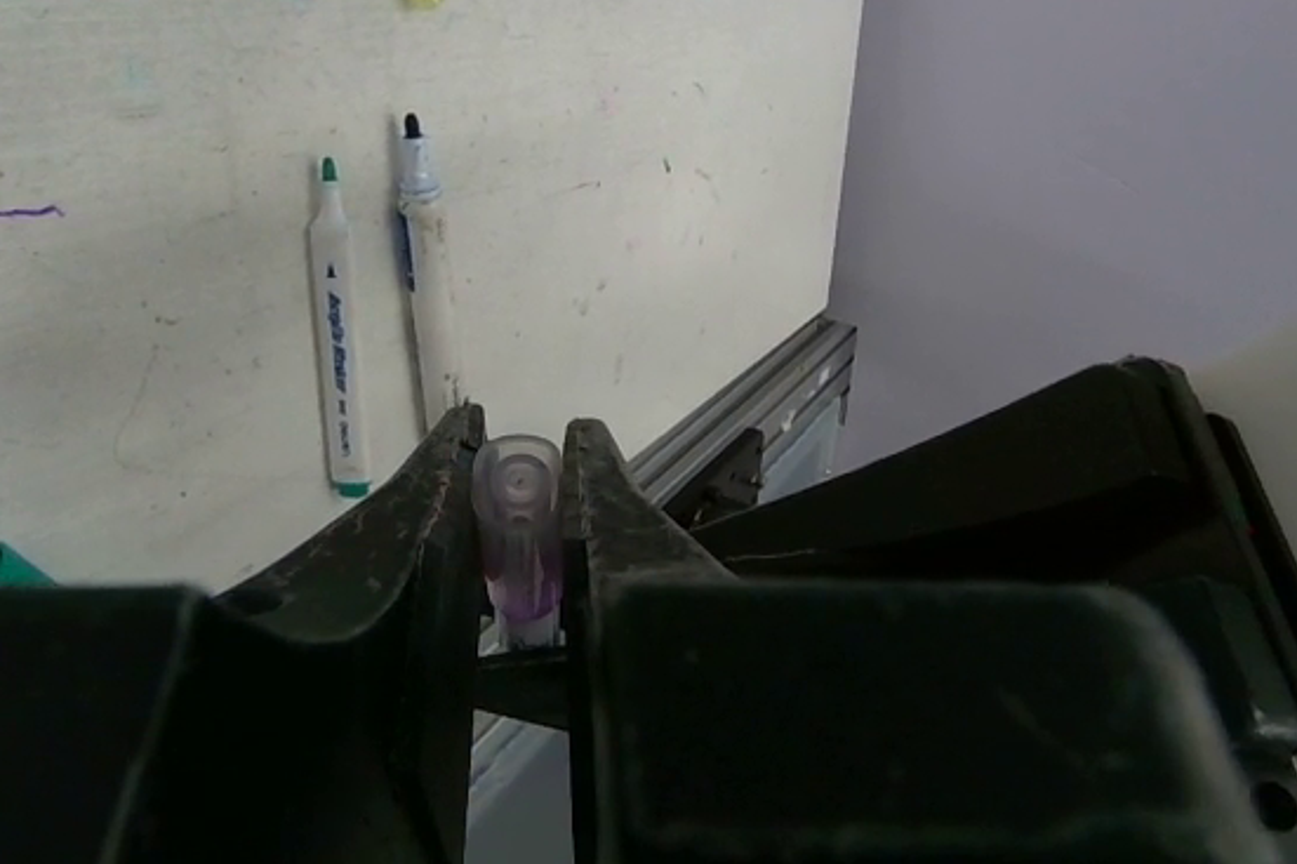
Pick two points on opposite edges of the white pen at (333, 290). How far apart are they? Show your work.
Actual size ~ 10.9 cm
Endpoints: (322, 158), (350, 494)
Size in pixels = sqrt((350 - 322)**2 + (494 - 158)**2) = 337 px
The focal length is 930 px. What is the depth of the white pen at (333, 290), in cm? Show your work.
Depth = focal length * actual size / size in pixels = 930 * 10.9 / 337 = 30.1 cm
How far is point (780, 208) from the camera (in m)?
0.588
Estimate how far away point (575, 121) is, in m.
0.378
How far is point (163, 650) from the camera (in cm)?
3.3
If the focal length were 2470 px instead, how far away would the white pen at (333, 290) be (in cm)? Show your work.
Depth = focal length * actual size / size in pixels = 2470 * 10.9 / 337 = 79.9 cm
